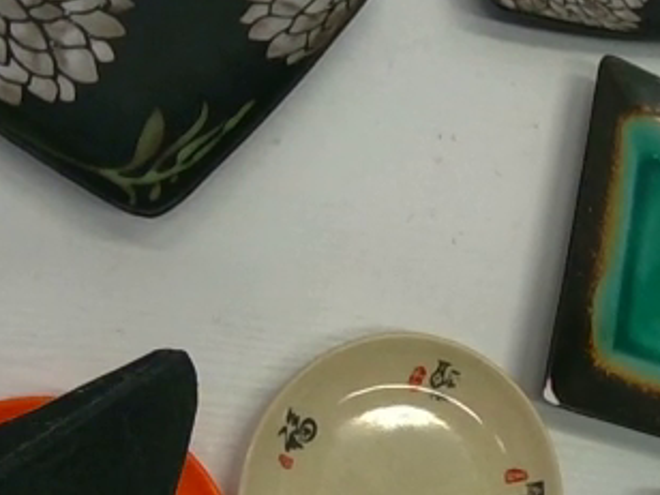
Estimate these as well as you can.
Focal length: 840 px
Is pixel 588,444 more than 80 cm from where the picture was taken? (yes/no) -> no
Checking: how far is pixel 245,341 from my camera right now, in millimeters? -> The camera is 384 mm from pixel 245,341.
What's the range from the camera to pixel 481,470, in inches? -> I'd estimate 15.2 in.
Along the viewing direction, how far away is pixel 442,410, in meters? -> Roughly 0.389 m from the viewpoint.
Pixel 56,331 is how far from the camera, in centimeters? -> It's about 36.8 cm away.
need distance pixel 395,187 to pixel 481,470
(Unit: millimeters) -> About 146 mm.
